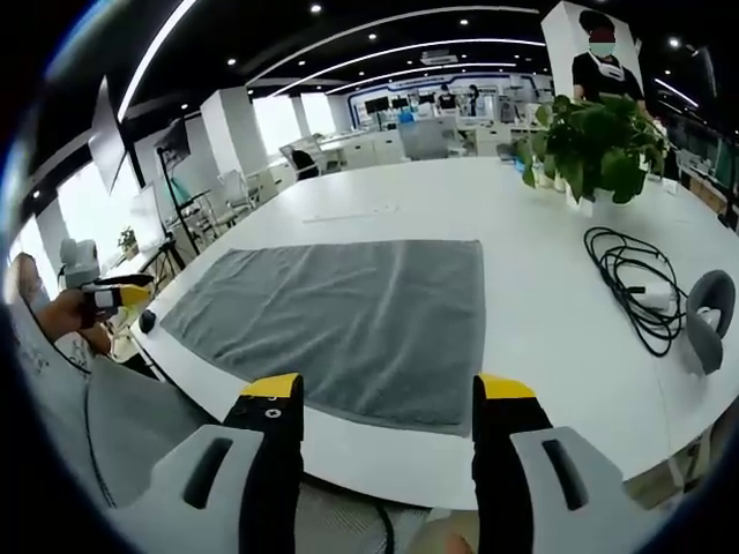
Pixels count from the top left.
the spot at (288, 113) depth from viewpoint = 516.6cm
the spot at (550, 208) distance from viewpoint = 48.4cm
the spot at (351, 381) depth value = 25.7cm
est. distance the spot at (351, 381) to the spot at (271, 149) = 596.1cm
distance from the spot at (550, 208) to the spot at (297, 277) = 60.4cm
